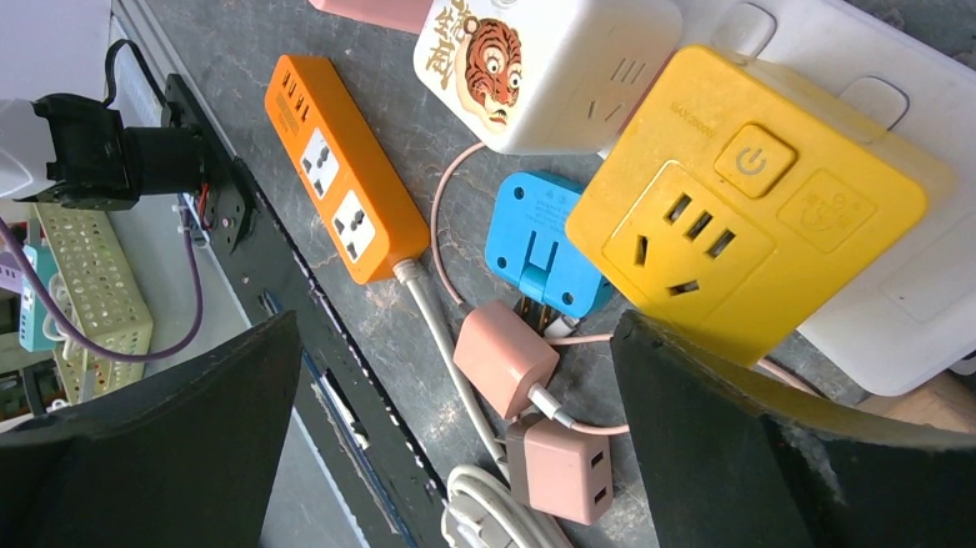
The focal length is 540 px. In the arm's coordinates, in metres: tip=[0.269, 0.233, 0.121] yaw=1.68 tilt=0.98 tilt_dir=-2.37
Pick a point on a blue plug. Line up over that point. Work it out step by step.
Blue plug: pixel (532, 257)
Where the gripper would land: (638, 265)
Offset right in the picture ≈ -0.045 m
Offset up in the picture ≈ 0.000 m
Picture right, in the arm's axes = (cos(yaw), sin(yaw)) = (cos(1.68), sin(1.68)) = (-0.109, 0.994)
Picture up, in the arm's axes = (-sin(yaw), cos(yaw)) = (-0.994, -0.109)
Move = offset right × picture right + offset up × picture up = -0.045 × (-0.109, 0.994) + 0.000 × (-0.994, -0.109) = (0.005, -0.045) m
Goal = tip + move = (0.269, 0.233) + (0.005, -0.045) = (0.274, 0.188) m
Length of the move = √(0.005² + (-0.045)²) = 0.045 m
Lined up before moving (within 0.02 m)? 0.045 ≥ 0.02, so no
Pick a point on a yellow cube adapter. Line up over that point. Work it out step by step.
Yellow cube adapter: pixel (757, 190)
Where the gripper would land: (638, 265)
Offset right in the picture ≈ 0.067 m
Offset up in the picture ≈ 0.037 m
Picture right, in the arm's axes = (cos(yaw), sin(yaw)) = (cos(1.68), sin(1.68)) = (-0.109, 0.994)
Picture up, in the arm's axes = (-sin(yaw), cos(yaw)) = (-0.994, -0.109)
Move = offset right × picture right + offset up × picture up = 0.067 × (-0.109, 0.994) + 0.037 × (-0.994, -0.109) = (-0.044, 0.063) m
Goal = tip + move = (0.269, 0.233) + (-0.044, 0.063) = (0.225, 0.296) m
Length of the move = √((-0.044)² + 0.063²) = 0.077 m
Lined up before moving (within 0.02 m)? 0.077 ≥ 0.02, so no
